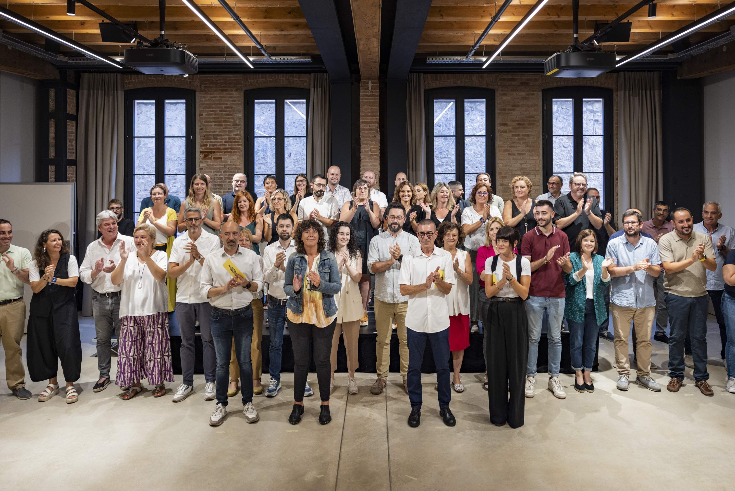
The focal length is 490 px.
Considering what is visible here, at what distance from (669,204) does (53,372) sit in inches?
363

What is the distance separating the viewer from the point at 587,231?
4605 mm

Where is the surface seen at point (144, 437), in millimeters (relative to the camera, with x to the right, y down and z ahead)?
(-1697, 1457, 3719)

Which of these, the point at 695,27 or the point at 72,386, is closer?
the point at 72,386

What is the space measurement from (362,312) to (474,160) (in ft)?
17.9

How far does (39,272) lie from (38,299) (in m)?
0.25

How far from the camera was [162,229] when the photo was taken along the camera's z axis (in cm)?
524

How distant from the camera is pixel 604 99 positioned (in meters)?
9.12

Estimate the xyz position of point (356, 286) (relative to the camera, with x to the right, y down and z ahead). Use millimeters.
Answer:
(-98, 376, 4492)

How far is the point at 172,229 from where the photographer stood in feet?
17.4

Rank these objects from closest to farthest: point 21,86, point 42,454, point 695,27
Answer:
point 42,454 < point 695,27 < point 21,86

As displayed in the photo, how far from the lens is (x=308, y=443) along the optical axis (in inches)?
142

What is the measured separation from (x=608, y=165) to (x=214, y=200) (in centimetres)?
716

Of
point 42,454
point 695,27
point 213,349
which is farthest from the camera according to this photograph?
point 695,27

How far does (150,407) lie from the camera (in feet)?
14.1

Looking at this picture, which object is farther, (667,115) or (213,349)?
(667,115)

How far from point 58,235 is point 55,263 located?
0.26 m

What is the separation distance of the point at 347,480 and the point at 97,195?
763 cm

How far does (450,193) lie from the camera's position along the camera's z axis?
5133 millimetres

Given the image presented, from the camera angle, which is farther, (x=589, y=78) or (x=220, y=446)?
(x=589, y=78)

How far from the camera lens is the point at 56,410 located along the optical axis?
13.9ft

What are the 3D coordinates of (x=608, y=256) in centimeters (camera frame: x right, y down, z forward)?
(231, 10, 470)

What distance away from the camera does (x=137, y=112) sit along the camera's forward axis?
30.1ft
